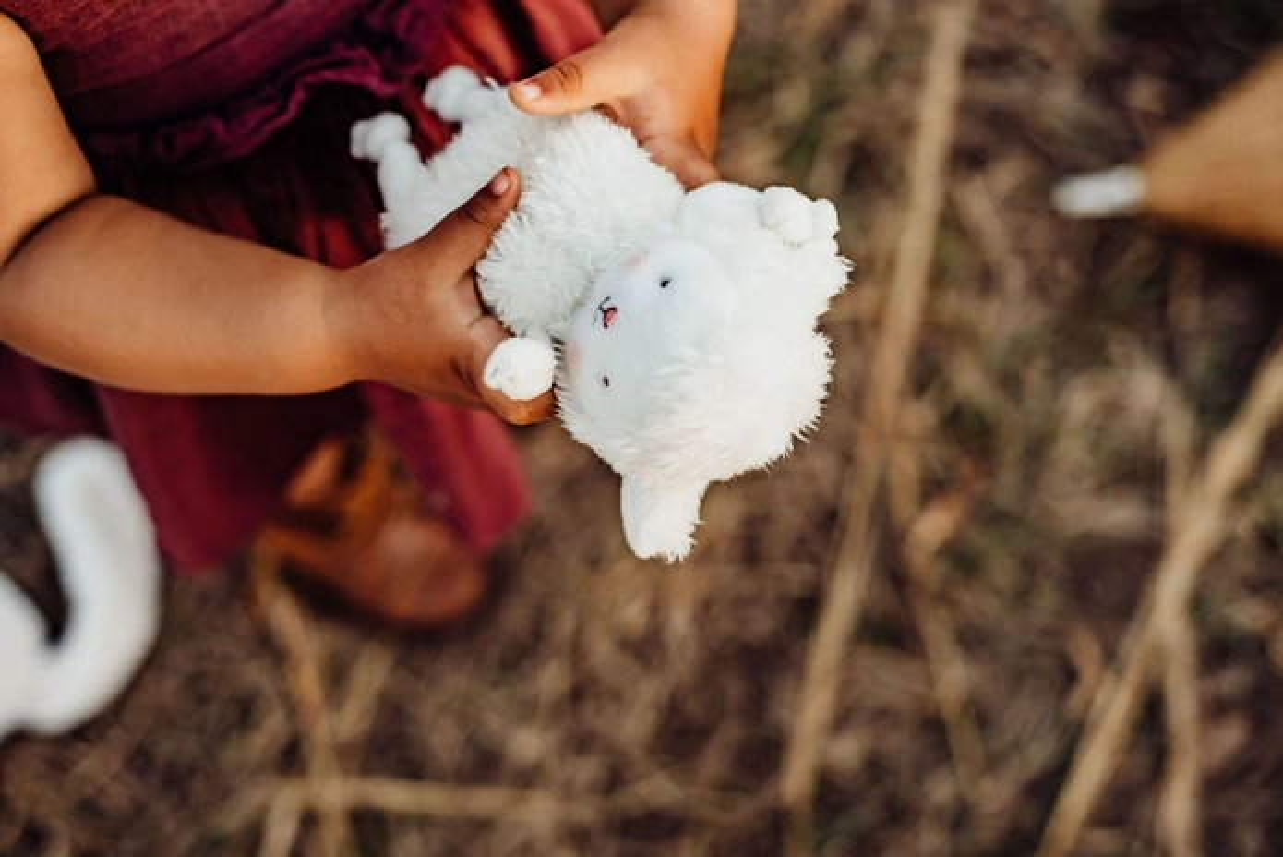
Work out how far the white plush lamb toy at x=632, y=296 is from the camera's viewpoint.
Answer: Depth: 44.5cm.
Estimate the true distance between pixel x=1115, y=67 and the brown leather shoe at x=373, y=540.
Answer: The distance is about 49.0cm.
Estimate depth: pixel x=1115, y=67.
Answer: That's 96.9cm.
